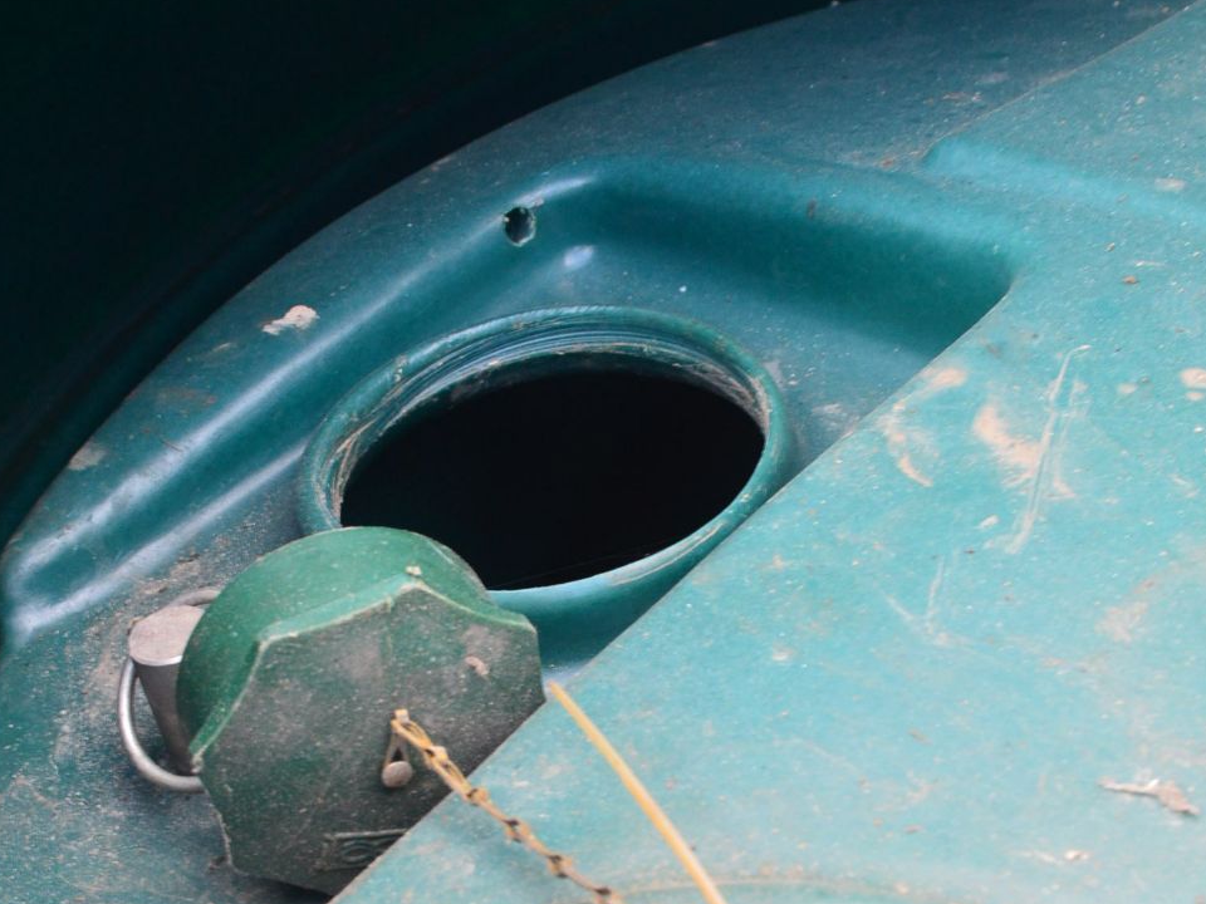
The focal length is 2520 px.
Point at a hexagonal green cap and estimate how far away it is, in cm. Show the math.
Position in the image: (342, 693)
Opposite edges: (221, 824), (462, 564)
Apparent size = sqrt((462 - 221)**2 + (824 - 564)**2) = 355 px
Real size ~ 6.6 cm
Depth = focal length * real size / apparent size = 2520 * 6.6 / 355 = 46.9 cm
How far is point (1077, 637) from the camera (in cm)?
44.4
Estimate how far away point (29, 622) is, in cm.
58.5
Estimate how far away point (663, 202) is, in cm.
63.3
